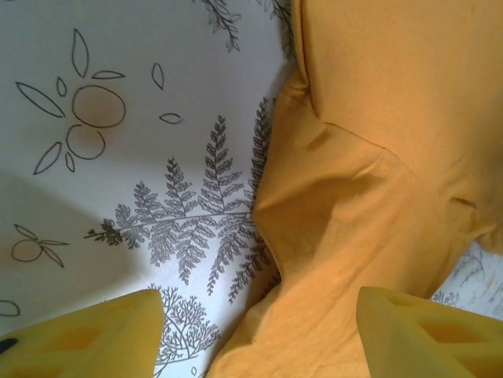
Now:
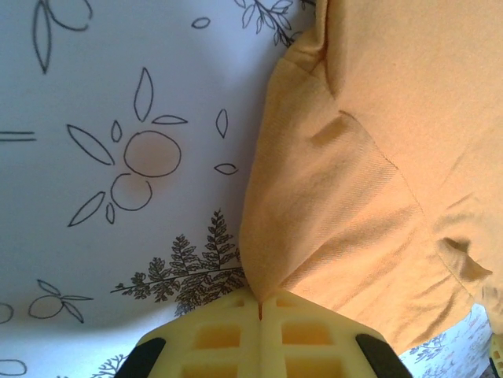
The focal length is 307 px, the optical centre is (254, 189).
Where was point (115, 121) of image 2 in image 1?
[58, 78]
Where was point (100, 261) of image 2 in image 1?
[68, 207]
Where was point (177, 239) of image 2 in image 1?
[137, 186]
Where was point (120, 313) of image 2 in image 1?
[97, 259]
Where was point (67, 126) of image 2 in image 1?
[17, 83]
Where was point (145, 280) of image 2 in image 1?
[114, 227]
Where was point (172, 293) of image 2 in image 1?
[143, 240]
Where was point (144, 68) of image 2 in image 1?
[75, 30]
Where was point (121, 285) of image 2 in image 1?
[92, 231]
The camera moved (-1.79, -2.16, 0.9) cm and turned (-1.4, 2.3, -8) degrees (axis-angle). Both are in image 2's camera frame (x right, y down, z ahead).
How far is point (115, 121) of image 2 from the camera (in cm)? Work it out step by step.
In image 1: (58, 78)
Lens distortion: small
Corrected for the turn = (58, 78) rotated by (1.4, -2.3, 8) degrees = (57, 38)
Parallax in y = 38 − 121 = -83 px
Pixels from centre = 38 − 189 = -151 px
Depth = (focal length × move down − pixels from centre × move ahead) ÷ parallax = (307 × (-2.16) − (-151) × 0.9) ÷ (-83) = (-663.12 − (-135.9)) ÷ (-83) = -527.22 ÷ (-83) = 6.4 cm
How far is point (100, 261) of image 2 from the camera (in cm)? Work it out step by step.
In image 1: (68, 207)
Lens distortion: small
Corrected for the turn = (68, 207) rotated by (1.4, -2.3, 8) degrees = (51, 172)
Parallax in y = 172 − 261 = -89 px
Pixels from centre = 172 − 189 = -17 px
Depth = (focal length × move down − pixels from centre × move ahead) ÷ parallax = (307 × (-2.16) − (-17) × 0.9) ÷ (-89) = (-663.12 − (-15.3)) ÷ (-89) = -647.82 ÷ (-89) = 7.3 cm
